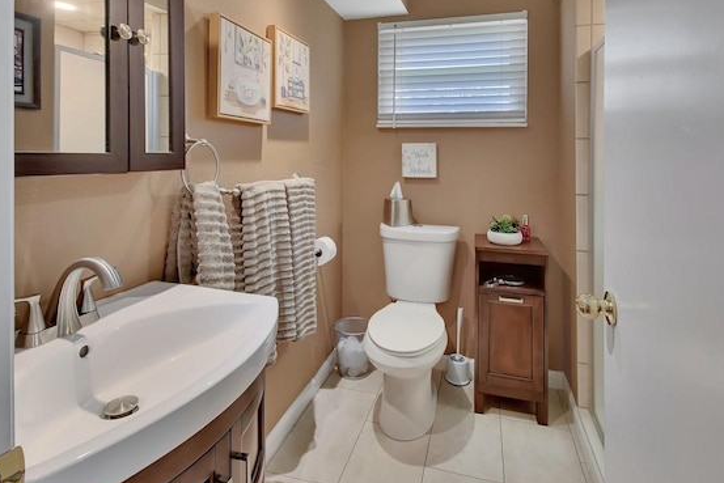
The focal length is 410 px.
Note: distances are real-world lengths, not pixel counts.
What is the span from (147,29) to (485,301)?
1758mm

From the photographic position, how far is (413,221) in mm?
2474

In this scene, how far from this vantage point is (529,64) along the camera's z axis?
2.27m

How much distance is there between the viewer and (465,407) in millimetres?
2165

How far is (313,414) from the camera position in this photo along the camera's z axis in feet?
6.96

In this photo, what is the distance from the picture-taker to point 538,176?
7.55ft

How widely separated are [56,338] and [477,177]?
2.11 meters

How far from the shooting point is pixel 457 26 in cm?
236

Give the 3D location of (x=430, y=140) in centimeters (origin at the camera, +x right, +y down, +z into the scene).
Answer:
(42, -62, 248)

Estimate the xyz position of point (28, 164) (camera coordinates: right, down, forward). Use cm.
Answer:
(-61, -14, 78)

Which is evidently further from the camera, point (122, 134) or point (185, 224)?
point (185, 224)

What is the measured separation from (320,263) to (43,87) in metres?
1.32

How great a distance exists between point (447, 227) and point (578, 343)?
92 centimetres

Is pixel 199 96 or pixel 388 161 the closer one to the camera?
pixel 199 96

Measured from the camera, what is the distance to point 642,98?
0.68 metres

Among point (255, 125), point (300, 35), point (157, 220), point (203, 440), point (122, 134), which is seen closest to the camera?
point (203, 440)

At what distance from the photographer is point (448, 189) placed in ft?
8.11

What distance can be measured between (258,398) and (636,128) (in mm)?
971

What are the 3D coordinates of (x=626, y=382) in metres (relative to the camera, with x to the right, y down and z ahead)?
(0.51, 0.27, 0.77)

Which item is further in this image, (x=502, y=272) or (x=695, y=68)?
(x=502, y=272)

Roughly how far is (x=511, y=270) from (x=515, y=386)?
615mm

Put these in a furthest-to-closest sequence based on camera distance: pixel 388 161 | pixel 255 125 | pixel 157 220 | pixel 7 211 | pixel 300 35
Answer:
pixel 388 161 > pixel 300 35 > pixel 255 125 > pixel 157 220 > pixel 7 211

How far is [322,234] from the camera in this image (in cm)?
239
